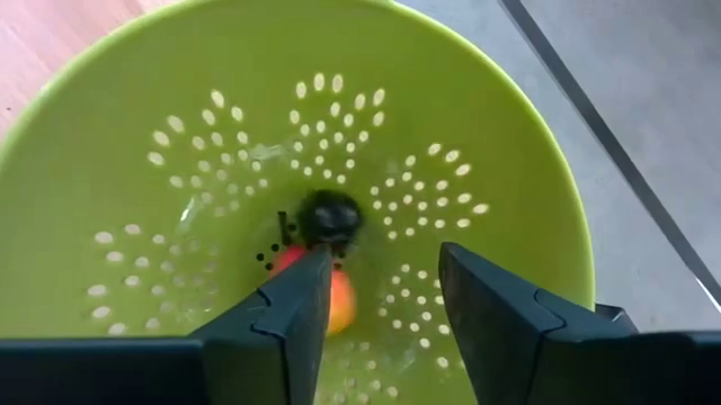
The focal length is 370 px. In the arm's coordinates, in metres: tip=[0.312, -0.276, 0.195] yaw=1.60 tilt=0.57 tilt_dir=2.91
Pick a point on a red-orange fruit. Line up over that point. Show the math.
Red-orange fruit: at (340, 303)
Going straight down, the gripper lands at: (363, 267)
Error right in the image ≈ -0.010 m
Error up in the image ≈ -0.014 m
Image right, in the arm's axes = (cos(yaw), sin(yaw)) = (cos(1.60), sin(1.60)) = (-0.029, 1.000)
Image up, in the arm's axes = (-sin(yaw), cos(yaw)) = (-1.000, -0.029)
Move = error right * image right + error up * image up = -0.010 * (-0.029, 1.000) + (-0.014) * (-1.000, -0.029) = (0.014, -0.010) m
New position = tip + move = (0.312, -0.276) + (0.014, -0.010) = (0.326, -0.286) m
Length of the move = sqrt(0.014^2 + (-0.010)^2) = 0.017 m
Lined up to begin with (within 0.02 m)? 0.017 < 0.02, so yes
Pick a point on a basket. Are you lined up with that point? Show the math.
Basket: at (227, 113)
Going straight down, the gripper lands at: (363, 267)
Error right in the image ≈ -0.054 m
Error up in the image ≈ 0.052 m
Image right, in the arm's axes = (cos(yaw), sin(yaw)) = (cos(1.60), sin(1.60)) = (-0.029, 1.000)
Image up, in the arm's axes = (-sin(yaw), cos(yaw)) = (-1.000, -0.029)
Move = error right * image right + error up * image up = -0.054 * (-0.029, 1.000) + 0.052 * (-1.000, -0.029) = (-0.050, -0.056) m
New position = tip + move = (0.312, -0.276) + (-0.050, -0.056) = (0.262, -0.332) m
Length of the move = sqrt((-0.050)^2 + (-0.056)^2) = 0.075 m
Lined up (within 0.02 m)? 0.075 >= 0.02, so no
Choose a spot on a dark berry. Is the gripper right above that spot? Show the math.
Dark berry: at (329, 217)
Going straight down, the gripper lands at: (363, 267)
Error right in the image ≈ -0.015 m
Error up in the image ≈ 0.020 m
Image right, in the arm's axes = (cos(yaw), sin(yaw)) = (cos(1.60), sin(1.60)) = (-0.029, 1.000)
Image up, in the arm's axes = (-sin(yaw), cos(yaw)) = (-1.000, -0.029)
Move = error right * image right + error up * image up = -0.015 * (-0.029, 1.000) + 0.020 * (-1.000, -0.029) = (-0.020, -0.016) m
New position = tip + move = (0.312, -0.276) + (-0.020, -0.016) = (0.292, -0.292) m
Length of the move = sqrt((-0.020)^2 + (-0.016)^2) = 0.026 m
Lined up (within 0.02 m)? 0.026 >= 0.02, so no
